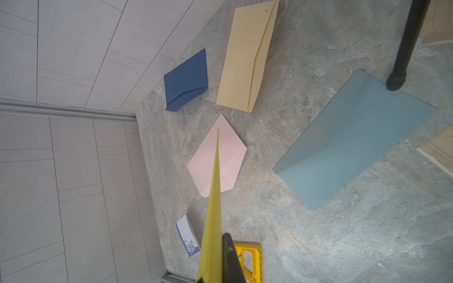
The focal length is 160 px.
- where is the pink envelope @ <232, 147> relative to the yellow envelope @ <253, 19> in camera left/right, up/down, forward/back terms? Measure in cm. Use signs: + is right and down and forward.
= -4.7, 28.3, 6.3
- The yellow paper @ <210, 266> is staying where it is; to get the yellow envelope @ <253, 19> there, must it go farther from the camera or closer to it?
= closer
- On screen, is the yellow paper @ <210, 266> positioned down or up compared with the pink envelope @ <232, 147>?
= down
